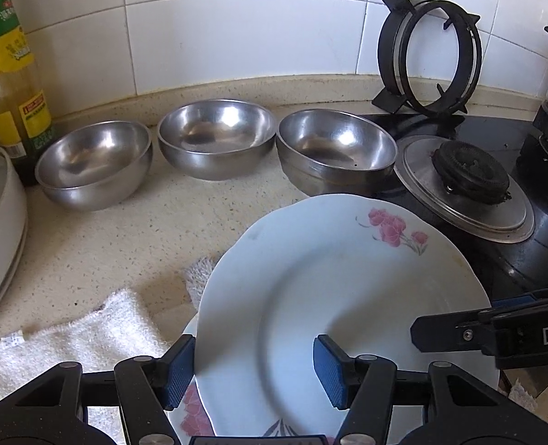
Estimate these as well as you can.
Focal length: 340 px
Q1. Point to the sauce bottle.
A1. (7, 68)

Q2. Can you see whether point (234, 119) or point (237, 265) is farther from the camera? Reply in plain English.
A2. Point (234, 119).

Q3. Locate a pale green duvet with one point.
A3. I can't find the pale green duvet in this picture.

